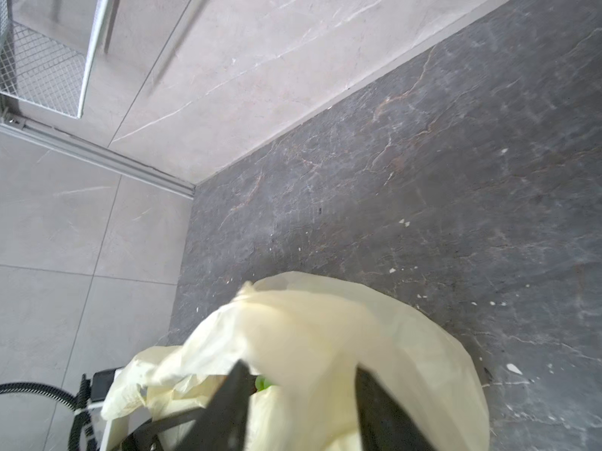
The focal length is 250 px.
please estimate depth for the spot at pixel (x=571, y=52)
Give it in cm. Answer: The camera is 21.9cm from the spot at pixel (x=571, y=52).
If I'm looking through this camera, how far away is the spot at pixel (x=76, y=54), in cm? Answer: Roughly 37.9cm.
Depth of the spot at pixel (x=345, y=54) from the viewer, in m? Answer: Around 0.370m.
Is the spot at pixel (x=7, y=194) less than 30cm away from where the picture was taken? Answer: No.
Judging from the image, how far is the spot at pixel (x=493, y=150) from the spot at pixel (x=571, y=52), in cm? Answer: Best guess: 9.2cm.
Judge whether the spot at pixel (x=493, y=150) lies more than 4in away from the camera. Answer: Yes.
